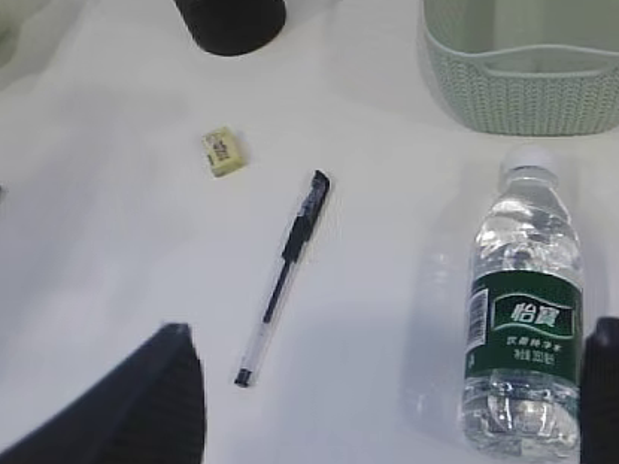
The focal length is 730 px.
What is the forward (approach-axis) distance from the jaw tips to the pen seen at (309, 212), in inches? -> 13.0 inches
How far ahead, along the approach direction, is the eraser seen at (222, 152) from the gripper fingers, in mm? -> 378 millimetres
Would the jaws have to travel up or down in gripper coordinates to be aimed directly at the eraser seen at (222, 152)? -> down
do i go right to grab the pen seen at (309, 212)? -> no
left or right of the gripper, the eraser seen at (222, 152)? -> left
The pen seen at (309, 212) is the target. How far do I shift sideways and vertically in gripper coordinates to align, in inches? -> left: 1.8 inches; down: 5.4 inches
